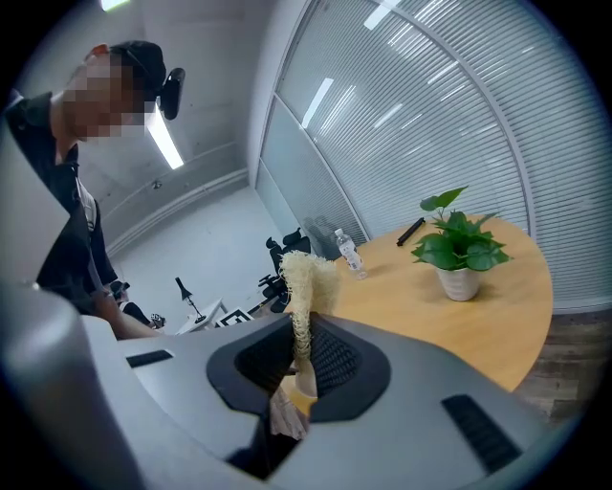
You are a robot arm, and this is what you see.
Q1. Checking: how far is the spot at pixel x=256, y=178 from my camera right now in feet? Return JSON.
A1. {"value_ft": 9.5}

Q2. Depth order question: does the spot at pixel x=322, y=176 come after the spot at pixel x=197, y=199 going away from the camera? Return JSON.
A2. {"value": false}

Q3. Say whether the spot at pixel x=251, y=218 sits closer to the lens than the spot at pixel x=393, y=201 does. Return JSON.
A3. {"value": false}

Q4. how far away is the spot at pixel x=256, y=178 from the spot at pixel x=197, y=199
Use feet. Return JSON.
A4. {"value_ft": 5.1}

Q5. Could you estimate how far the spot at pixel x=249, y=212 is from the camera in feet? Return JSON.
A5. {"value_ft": 10.9}

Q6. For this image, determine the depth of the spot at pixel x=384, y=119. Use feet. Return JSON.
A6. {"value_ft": 1.9}

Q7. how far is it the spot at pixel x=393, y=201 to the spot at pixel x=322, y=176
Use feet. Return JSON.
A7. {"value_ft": 2.3}

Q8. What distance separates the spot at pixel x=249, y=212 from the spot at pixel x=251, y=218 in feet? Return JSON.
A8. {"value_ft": 0.5}

